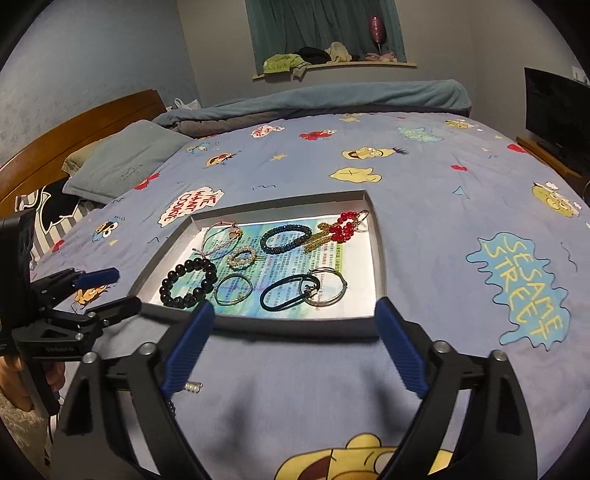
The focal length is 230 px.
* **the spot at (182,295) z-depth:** 25.6 cm
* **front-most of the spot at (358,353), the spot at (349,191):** the spot at (358,353)
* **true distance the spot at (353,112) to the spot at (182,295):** 106.9 cm
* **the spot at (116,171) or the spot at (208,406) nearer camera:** the spot at (208,406)
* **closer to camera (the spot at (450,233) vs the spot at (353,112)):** the spot at (450,233)
